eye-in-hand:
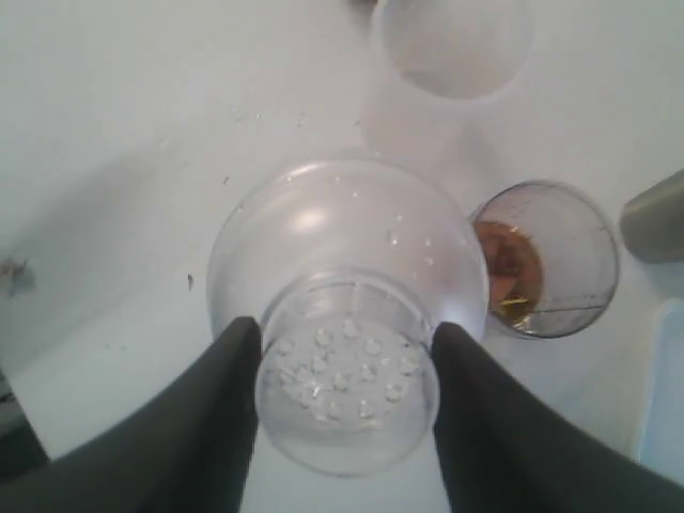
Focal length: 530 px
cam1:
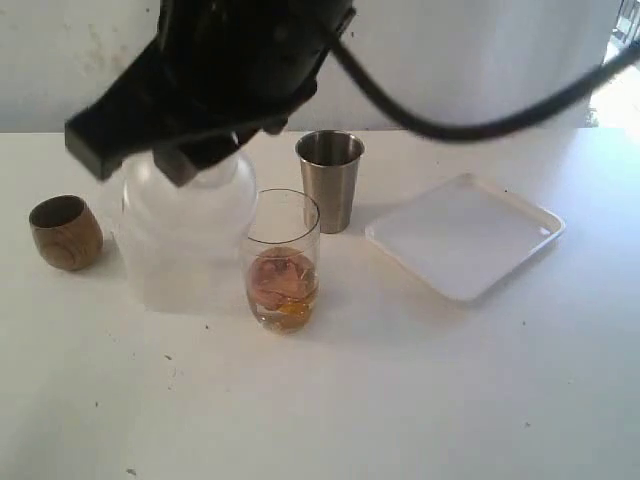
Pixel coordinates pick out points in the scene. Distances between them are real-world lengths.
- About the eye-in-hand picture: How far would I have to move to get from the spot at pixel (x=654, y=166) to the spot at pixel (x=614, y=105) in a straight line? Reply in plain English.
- 6.5 cm or so.
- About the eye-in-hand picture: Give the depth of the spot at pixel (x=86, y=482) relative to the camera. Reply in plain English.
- The camera is 6.4 cm from the spot at pixel (x=86, y=482).
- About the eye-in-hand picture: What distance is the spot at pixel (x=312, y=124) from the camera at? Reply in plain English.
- I'd say 45.3 cm.
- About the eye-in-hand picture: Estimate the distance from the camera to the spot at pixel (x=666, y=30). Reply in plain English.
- Roughly 49.8 cm.
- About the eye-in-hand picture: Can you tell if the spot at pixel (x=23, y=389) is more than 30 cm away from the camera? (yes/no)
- Yes
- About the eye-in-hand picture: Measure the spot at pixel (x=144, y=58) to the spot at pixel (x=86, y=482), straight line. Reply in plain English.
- I'd say 45.3 cm.
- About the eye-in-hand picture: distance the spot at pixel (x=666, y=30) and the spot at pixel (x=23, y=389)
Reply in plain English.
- Close to 62.9 cm.
